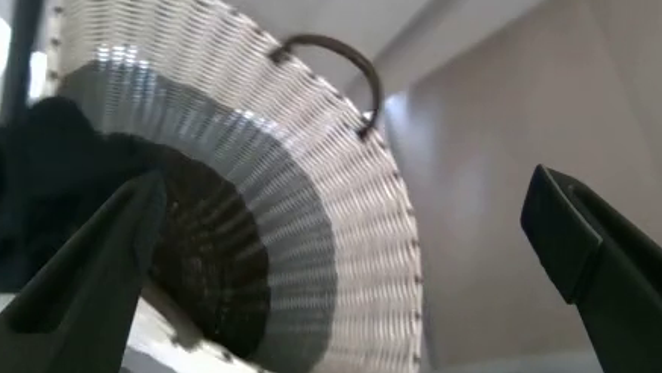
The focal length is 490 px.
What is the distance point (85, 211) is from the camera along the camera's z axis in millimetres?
330

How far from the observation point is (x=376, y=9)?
0.91m

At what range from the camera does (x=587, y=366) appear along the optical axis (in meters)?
0.90

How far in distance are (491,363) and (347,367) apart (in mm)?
585

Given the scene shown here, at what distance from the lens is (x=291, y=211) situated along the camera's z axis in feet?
2.35

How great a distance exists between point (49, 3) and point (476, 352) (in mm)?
1010

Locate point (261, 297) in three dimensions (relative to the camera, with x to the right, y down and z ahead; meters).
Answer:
(-0.112, 0.177, 0.770)

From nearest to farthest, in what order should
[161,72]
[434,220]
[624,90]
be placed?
[161,72] < [624,90] < [434,220]

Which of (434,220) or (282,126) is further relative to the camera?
(434,220)

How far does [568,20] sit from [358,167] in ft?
2.32

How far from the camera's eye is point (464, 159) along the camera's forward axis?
3.879 ft

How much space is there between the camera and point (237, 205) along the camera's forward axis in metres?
0.78

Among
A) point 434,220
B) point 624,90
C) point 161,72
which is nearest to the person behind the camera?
point 161,72

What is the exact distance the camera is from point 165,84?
2.031 ft

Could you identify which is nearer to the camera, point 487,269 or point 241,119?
point 241,119

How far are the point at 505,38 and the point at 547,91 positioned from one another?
0.587 ft

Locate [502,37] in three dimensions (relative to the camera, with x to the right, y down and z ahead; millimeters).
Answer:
(395, -347, 1159)

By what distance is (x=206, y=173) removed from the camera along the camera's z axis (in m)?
0.76

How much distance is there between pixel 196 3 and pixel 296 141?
21.2 cm

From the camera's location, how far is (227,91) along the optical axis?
61.9cm

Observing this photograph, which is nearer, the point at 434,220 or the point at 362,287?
the point at 362,287

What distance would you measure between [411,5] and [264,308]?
0.62 metres

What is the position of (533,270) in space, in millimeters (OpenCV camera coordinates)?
(409, 170, 1004)
